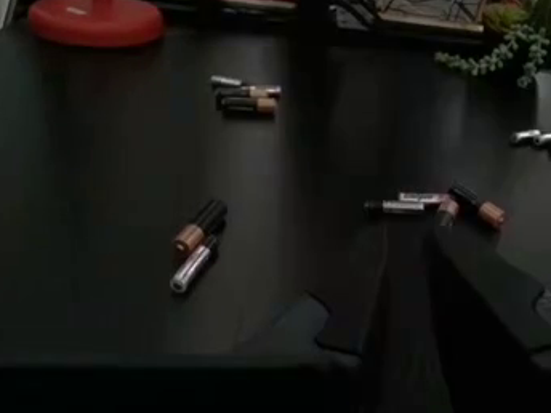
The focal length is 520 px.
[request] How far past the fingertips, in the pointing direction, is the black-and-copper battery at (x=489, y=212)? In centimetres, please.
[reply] Looks like 25.3 centimetres.
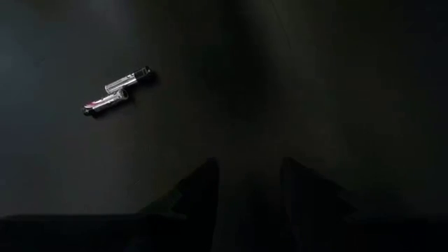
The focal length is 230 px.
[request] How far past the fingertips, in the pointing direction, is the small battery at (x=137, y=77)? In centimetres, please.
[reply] Looks like 9.5 centimetres.
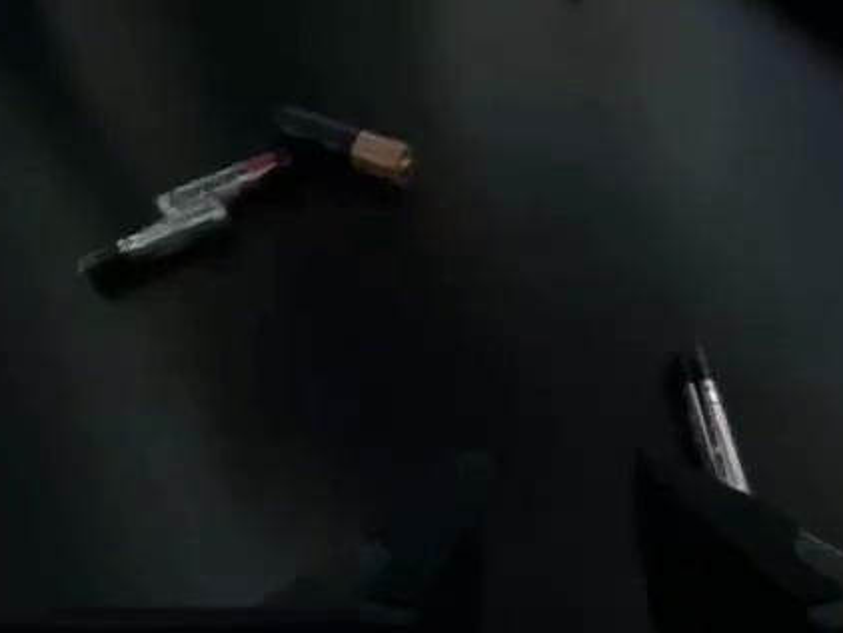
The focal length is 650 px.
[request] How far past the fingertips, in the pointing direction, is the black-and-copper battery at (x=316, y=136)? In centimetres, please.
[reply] Looks like 13.3 centimetres.
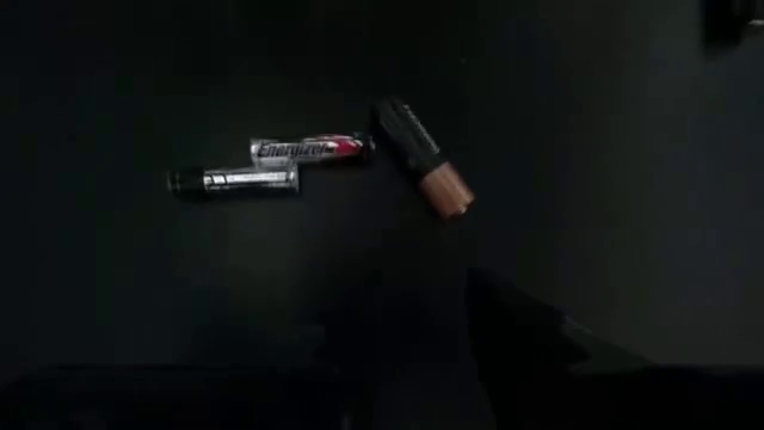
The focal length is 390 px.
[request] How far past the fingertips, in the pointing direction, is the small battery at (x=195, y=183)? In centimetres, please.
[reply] Looks like 3.3 centimetres.
